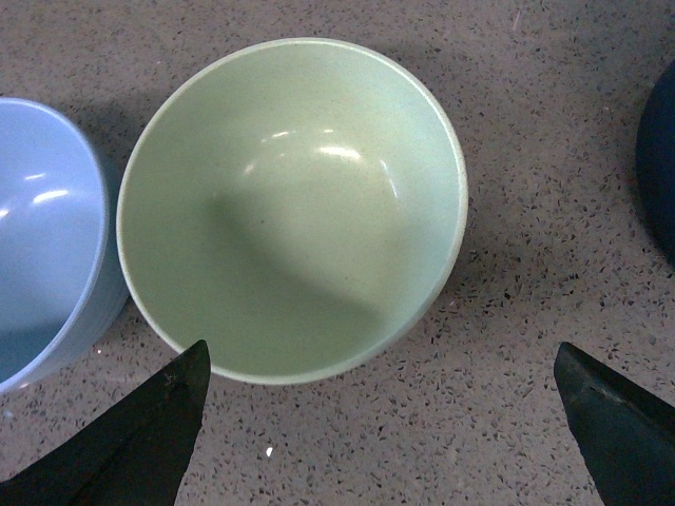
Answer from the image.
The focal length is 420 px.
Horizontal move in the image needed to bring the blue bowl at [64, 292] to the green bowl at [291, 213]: right.
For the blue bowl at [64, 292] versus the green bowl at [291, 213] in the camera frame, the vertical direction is down.
